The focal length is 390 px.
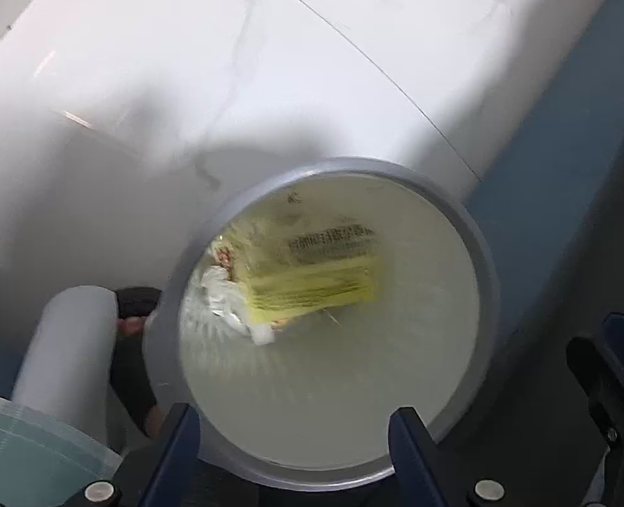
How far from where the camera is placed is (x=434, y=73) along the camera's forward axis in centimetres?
47.1

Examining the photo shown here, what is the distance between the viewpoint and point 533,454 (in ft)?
0.64

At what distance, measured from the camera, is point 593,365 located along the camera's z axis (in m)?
0.12

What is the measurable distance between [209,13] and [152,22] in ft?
0.21

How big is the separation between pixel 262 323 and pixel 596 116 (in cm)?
44.1

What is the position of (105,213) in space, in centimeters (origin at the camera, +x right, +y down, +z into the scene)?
(-22.0, -5.0, 38.3)

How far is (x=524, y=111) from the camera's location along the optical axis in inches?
20.44

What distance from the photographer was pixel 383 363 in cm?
29.7

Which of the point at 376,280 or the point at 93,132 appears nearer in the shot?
the point at 376,280

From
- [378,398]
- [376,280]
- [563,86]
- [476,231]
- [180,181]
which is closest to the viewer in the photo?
[476,231]

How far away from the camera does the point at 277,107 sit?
1.390ft

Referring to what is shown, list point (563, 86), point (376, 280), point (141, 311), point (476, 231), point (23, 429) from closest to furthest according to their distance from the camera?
point (23, 429) → point (476, 231) → point (376, 280) → point (141, 311) → point (563, 86)

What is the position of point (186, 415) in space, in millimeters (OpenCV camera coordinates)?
(-35, 44, 98)

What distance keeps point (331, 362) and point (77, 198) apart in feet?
1.03

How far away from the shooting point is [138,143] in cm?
38.3

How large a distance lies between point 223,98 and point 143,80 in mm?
91

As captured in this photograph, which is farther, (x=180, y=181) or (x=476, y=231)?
(x=180, y=181)

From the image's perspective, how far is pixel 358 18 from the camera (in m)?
0.43

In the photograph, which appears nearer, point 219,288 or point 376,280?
point 376,280

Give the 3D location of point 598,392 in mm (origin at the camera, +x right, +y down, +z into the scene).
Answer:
(116, 49, 119)

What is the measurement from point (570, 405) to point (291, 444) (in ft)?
0.63

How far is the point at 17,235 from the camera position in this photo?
352 mm

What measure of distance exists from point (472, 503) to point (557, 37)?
746 mm
